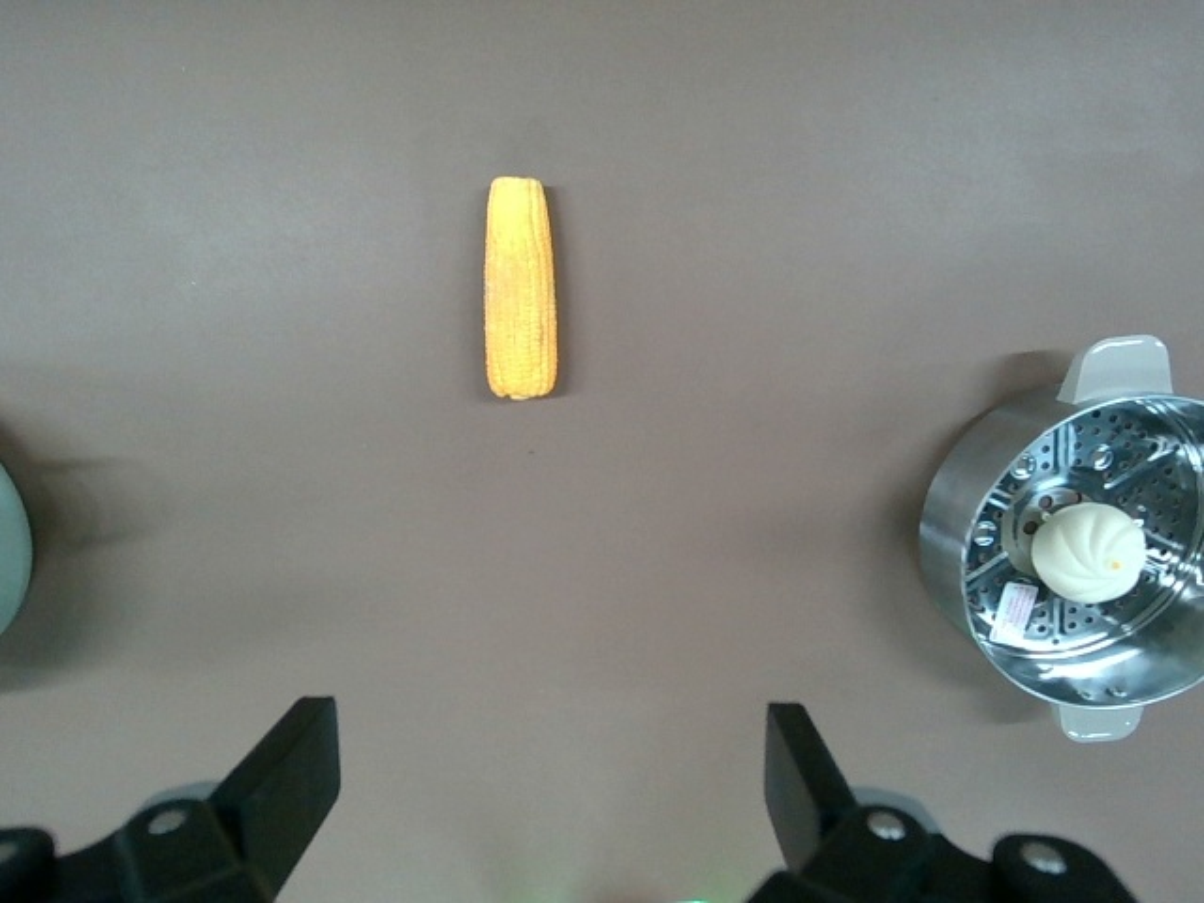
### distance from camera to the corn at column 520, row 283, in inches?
From the lens, the corn at column 520, row 283 is about 20.1 inches away.

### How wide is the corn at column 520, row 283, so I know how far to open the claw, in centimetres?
The width across the corn at column 520, row 283 works out to 4.9 centimetres.

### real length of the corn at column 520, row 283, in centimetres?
Tip to tip, the corn at column 520, row 283 measures about 15.4 centimetres.

